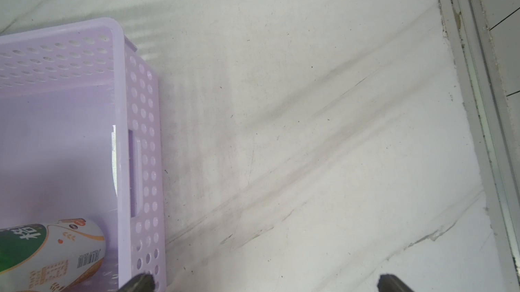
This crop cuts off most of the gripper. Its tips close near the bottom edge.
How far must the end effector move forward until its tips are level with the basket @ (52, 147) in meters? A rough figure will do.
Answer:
Looks like 0.19 meters.
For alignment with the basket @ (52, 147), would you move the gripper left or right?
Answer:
Should be left.
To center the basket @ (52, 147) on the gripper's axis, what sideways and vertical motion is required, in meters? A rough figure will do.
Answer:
Move the gripper 0.26 meters left and 0.03 meters down.
